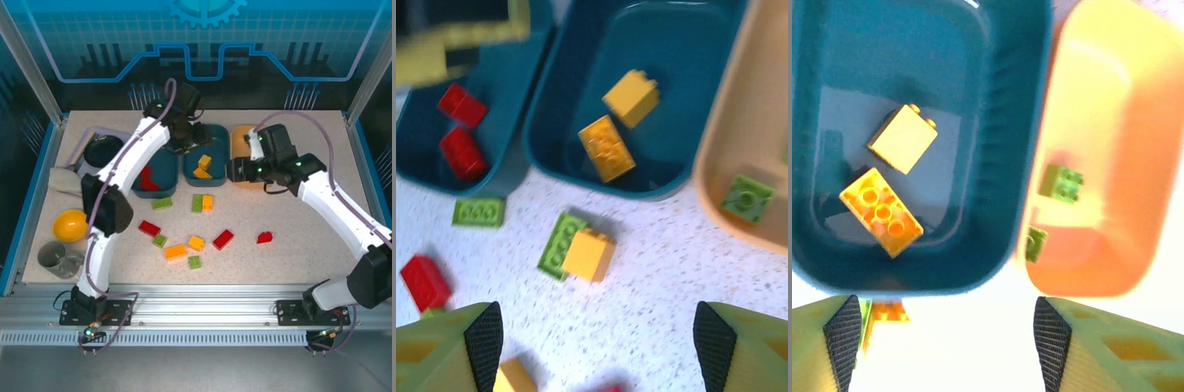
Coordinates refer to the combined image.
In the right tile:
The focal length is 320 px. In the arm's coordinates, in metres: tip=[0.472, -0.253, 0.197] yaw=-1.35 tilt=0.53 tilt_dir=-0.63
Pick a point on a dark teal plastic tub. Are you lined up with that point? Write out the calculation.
Dark teal plastic tub: at (1009, 122)
Spot straight below the gripper: (864, 217)
Gap right in the image ≈ 0.112 m
Gap up in the image ≈ 0.070 m
Image right, in the arm's axes = (cos(yaw), sin(yaw)) = (cos(-1.35), sin(-1.35)) = (0.219, -0.976)
Image up, in the arm's axes = (-sin(yaw), cos(yaw)) = (0.976, 0.219)
Move = gap right × image right + gap up × image up = 0.112 × (0.219, -0.976) + 0.070 × (0.976, 0.219) = (0.093, -0.094) m
Target = tip + move = (0.472, -0.253) + (0.093, -0.094) = (0.565, -0.347) m
Distance to move = √(0.093² + (-0.094)²) = 0.132 m
Lined up (within 0.02 m)? 0.132 ≥ 0.02, so no
